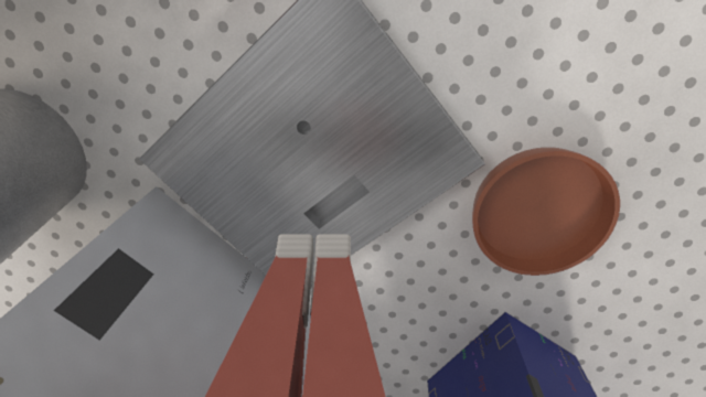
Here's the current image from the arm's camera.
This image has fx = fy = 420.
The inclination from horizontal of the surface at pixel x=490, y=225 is 0°.
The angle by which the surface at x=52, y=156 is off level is 84°.
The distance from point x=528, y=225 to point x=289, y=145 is 98 millimeters.
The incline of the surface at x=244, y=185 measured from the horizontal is 0°.
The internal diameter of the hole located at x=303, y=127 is 5 millimeters.
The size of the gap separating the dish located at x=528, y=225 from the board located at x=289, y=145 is 5 millimeters.
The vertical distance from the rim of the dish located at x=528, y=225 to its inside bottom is 7 millimeters.
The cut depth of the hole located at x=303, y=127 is 4 millimeters.
